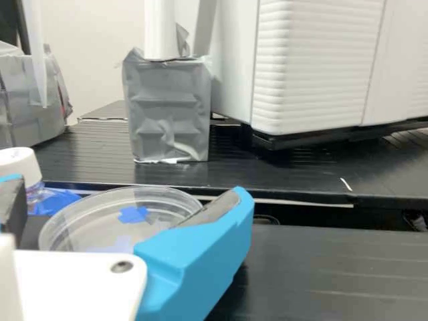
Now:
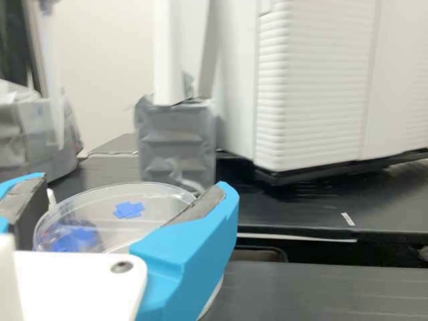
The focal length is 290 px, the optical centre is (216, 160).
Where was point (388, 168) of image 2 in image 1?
[389, 136]
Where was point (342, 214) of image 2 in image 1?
[341, 179]
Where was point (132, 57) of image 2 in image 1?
[124, 18]
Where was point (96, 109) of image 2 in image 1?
[87, 74]
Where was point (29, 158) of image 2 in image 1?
[12, 119]
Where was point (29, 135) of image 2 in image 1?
[10, 93]
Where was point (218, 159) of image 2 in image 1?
[213, 125]
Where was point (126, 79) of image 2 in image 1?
[118, 42]
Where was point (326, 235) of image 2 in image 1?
[323, 200]
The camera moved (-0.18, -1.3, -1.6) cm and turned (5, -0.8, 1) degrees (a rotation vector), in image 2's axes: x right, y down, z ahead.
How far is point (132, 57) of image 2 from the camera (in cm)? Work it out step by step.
Same point in image 1: (124, 18)
Lens distortion: small
Without the rotation = (124, 18) rotated by (-5, 0.8, -1) degrees = (130, 50)
Disparity in y = 50 - 57 = -7 px, too small to triangulate
Depth ≈ 92.3 cm
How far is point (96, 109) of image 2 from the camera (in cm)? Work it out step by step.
Same point in image 1: (87, 74)
Lens distortion: small
Without the rotation = (87, 74) rotated by (-5, 0.8, -1) degrees = (93, 103)
Disparity in y = 103 - 109 = -6 px, too small to triangulate
Depth ≈ 97.7 cm
